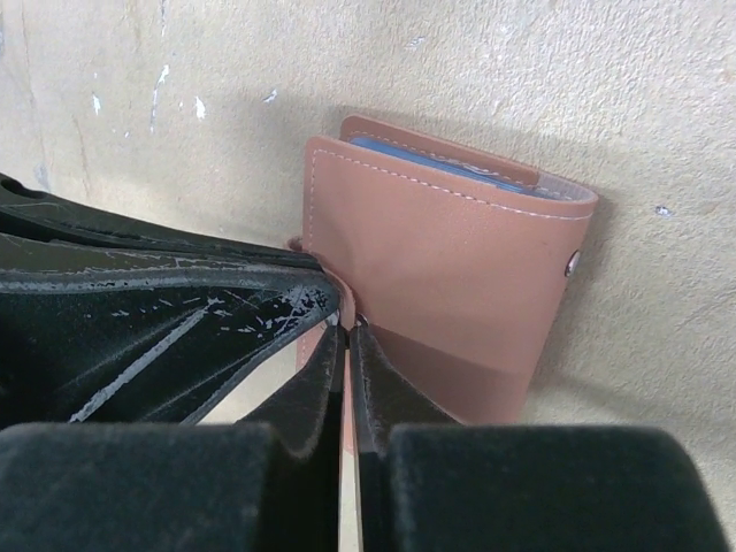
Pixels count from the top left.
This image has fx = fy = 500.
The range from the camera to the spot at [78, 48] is 212 mm.
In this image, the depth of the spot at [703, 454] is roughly 124 mm.
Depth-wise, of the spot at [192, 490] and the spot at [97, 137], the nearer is the spot at [192, 490].
